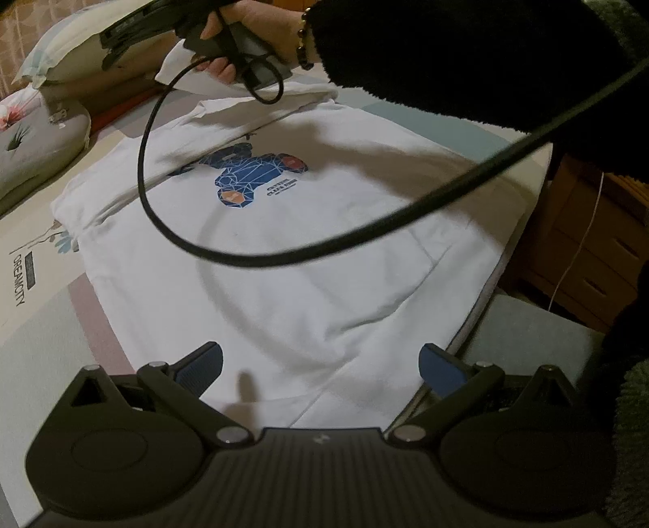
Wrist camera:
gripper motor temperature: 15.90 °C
(1) Does the spot at pixel (81,184) or the spot at pixel (252,230) sit farther from the camera?
Solution: the spot at pixel (81,184)
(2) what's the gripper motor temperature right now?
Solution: 15.90 °C
(3) Depth to the white T-shirt seen at (280,227), please.
Solution: 25.1 centimetres
(4) The spot at pixel (109,140) — depth?
Solution: 41.4 centimetres
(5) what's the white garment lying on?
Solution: a bed
(6) Which is at less depth: the spot at pixel (449,414) or the spot at pixel (162,282)?
Solution: the spot at pixel (449,414)
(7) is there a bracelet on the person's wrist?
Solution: yes, a beaded one
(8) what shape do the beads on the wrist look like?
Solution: round
